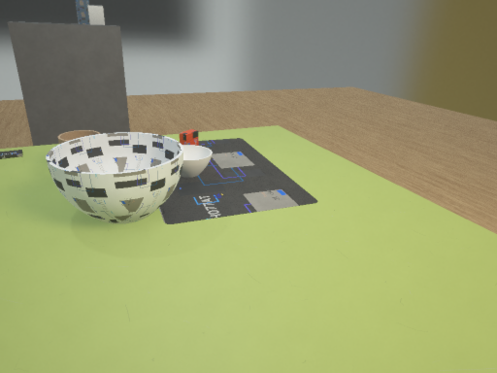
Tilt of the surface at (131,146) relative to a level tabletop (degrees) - 81 deg
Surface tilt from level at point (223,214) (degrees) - 1 deg
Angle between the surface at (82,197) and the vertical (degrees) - 18 deg
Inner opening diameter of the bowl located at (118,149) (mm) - 210mm
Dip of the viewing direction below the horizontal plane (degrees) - 24 deg
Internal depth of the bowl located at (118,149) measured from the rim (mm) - 110mm
